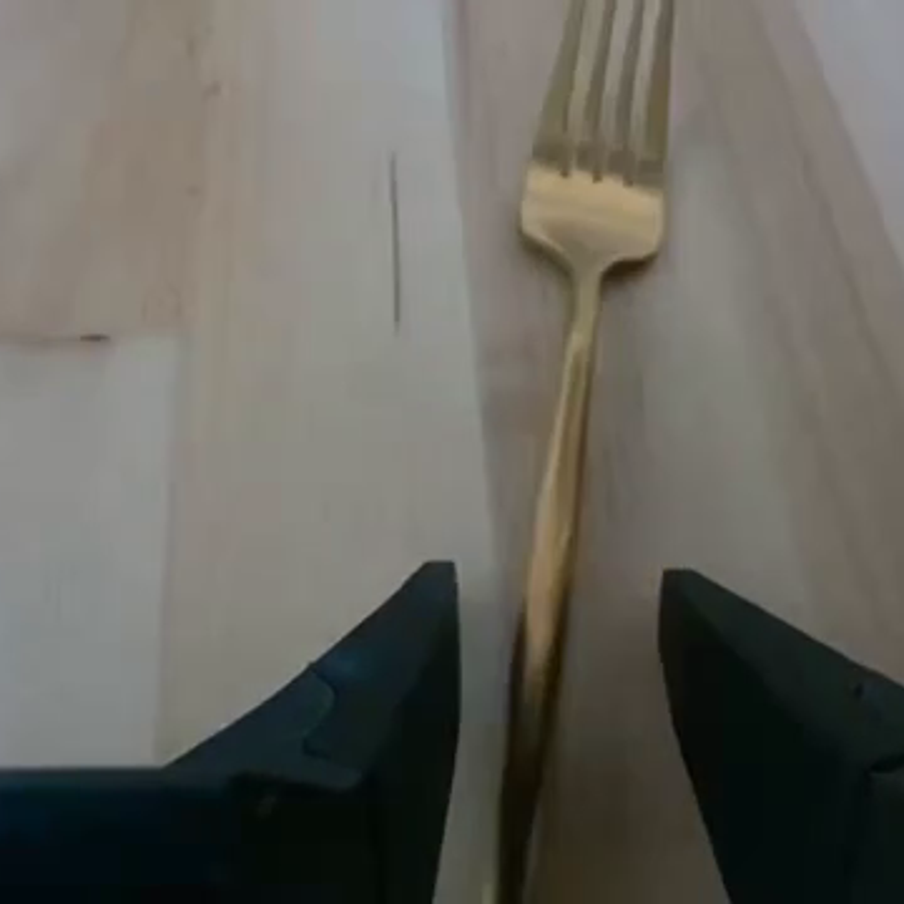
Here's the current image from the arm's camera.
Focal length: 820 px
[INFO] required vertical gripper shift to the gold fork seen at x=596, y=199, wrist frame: 2.0 inches up
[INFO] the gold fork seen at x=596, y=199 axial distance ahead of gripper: 1.8 inches
